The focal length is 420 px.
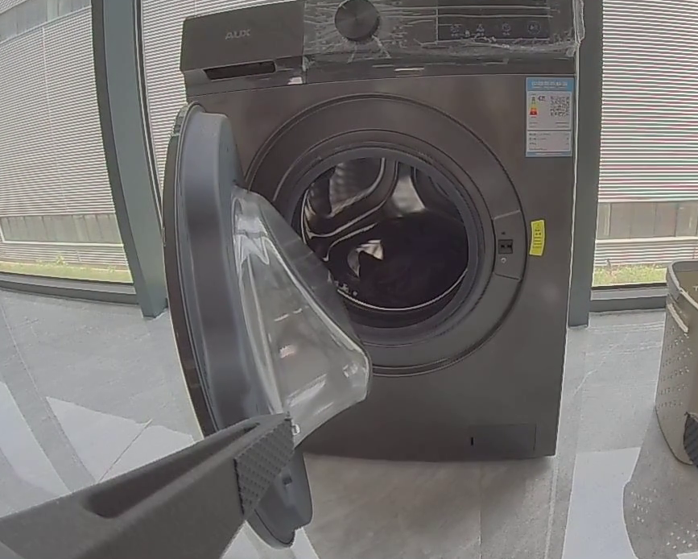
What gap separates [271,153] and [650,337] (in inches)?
43.24

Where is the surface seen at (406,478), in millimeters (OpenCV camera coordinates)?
(96, 392, 799)

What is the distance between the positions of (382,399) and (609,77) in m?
0.997

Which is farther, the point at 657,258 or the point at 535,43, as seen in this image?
the point at 657,258

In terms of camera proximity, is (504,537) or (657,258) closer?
(504,537)

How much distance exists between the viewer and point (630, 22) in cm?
80.9

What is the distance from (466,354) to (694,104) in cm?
100.0

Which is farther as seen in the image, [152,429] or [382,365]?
[152,429]

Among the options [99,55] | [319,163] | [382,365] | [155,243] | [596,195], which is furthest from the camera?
[155,243]

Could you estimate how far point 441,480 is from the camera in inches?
30.64

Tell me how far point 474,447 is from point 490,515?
13.2 centimetres

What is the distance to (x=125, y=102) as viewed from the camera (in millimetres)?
1341

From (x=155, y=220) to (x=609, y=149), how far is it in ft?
5.123

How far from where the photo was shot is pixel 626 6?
79.4 cm

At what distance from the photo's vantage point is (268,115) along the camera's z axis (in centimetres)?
59.8

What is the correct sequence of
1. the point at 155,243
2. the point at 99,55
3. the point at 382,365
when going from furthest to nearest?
the point at 155,243, the point at 99,55, the point at 382,365

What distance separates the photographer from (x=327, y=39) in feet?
1.705

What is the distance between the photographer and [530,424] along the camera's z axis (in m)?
0.714

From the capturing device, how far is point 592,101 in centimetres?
87.0

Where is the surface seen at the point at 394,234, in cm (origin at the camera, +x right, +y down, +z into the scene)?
(7.5, -7.3, 69.6)

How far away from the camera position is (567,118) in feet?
1.560

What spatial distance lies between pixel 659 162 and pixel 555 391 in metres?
0.810

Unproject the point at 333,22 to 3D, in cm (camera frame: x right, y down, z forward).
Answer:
(-3.7, -34.2, 51.1)
